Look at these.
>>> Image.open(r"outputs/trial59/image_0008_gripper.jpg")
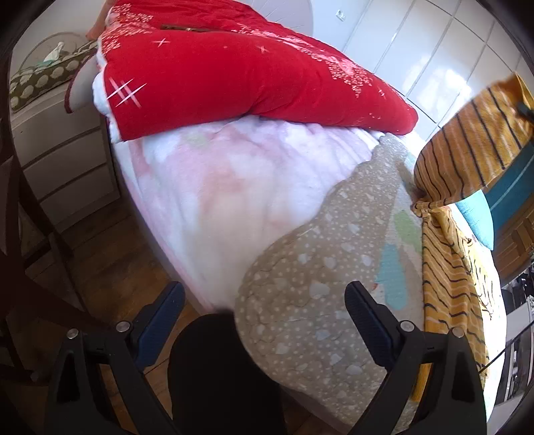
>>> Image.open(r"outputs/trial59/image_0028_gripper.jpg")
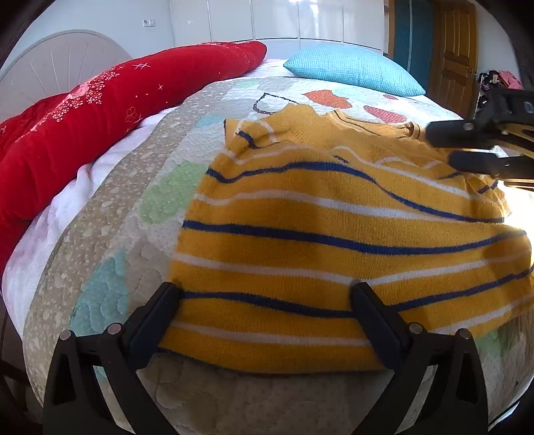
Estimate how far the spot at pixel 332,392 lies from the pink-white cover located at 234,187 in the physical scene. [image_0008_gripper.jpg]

around 232 mm

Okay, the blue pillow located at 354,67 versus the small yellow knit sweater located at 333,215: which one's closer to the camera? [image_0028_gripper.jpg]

the small yellow knit sweater

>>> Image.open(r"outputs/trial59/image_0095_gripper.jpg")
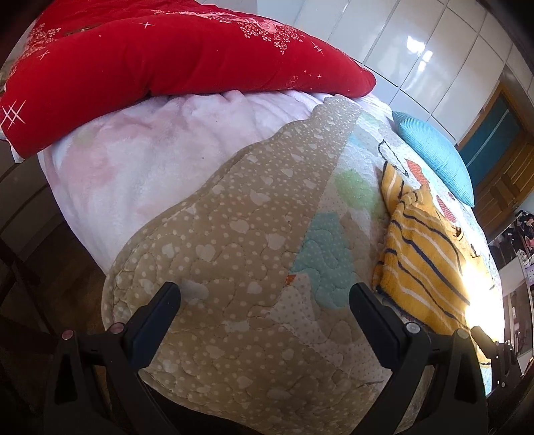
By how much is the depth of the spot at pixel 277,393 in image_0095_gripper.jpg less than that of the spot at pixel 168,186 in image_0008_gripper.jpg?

114 mm

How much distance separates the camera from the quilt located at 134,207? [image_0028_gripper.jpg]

around 162 mm

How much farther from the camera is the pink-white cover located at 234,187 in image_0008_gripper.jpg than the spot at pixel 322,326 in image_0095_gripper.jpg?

76 mm

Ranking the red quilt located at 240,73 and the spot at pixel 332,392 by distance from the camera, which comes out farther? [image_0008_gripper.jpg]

the red quilt located at 240,73

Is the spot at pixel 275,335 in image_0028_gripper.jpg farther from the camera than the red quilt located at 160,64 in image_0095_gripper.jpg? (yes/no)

no

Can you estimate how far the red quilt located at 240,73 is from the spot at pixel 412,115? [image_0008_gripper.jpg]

around 1089 mm

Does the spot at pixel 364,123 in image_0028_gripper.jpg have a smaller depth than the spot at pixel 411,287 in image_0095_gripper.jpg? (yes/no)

no

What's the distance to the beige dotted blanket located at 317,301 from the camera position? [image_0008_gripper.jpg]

around 164 mm

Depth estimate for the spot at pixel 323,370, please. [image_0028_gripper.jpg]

around 73 mm

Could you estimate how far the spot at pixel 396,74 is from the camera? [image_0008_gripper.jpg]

around 1332 mm

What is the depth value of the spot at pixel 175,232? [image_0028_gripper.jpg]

around 141 mm

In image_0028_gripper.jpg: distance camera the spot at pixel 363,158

around 139 mm

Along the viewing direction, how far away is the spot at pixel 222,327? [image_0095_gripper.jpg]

around 112 mm

